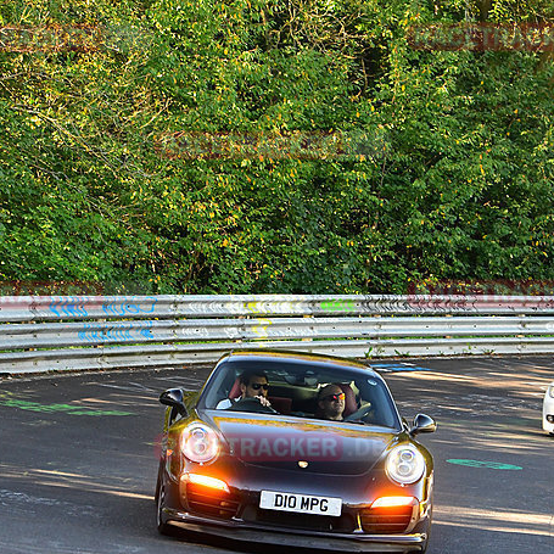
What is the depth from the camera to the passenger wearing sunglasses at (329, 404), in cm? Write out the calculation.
Edge pixels: (332, 384), (332, 420)
Real size parallel to the image plane ≈ 25.7 cm
Apparent size = 420 - 384 = 36 px
Focal length ≈ 2610 px
Depth = focal length × real size / apparent size = 2610 × 25.7 / 36 = 1863.2 cm
